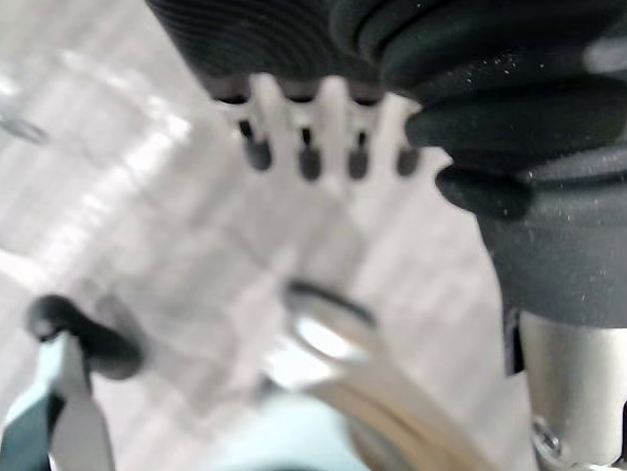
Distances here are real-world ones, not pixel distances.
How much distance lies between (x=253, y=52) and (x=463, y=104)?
0.217 ft

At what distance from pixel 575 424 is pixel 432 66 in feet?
0.341

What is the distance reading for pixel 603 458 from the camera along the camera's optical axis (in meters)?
0.089

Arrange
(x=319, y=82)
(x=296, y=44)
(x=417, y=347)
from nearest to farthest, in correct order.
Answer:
(x=296, y=44) → (x=319, y=82) → (x=417, y=347)

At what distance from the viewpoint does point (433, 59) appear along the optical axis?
0.065 m

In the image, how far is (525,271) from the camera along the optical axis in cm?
7.2

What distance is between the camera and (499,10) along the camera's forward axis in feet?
0.162

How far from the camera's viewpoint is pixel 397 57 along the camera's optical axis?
0.071m

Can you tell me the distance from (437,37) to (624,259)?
2.03 inches

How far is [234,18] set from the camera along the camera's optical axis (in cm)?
8.7

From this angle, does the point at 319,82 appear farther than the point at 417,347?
No

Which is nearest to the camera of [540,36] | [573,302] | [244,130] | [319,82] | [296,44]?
[540,36]

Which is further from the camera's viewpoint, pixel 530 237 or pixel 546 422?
pixel 546 422

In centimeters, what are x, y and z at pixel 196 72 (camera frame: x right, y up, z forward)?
(-4.1, 5.7, 11.5)

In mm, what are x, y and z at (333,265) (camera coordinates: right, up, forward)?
(36, -52, 549)

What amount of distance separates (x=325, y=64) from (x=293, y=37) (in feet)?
0.051

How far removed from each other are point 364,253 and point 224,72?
1.518 ft

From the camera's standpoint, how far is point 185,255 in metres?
0.578

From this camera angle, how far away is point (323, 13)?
0.258ft

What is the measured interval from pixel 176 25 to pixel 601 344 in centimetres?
13.0

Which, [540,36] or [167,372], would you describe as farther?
[167,372]

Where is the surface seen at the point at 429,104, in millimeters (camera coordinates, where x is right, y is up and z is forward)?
(27, 31, 75)

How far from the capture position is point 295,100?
0.142 m
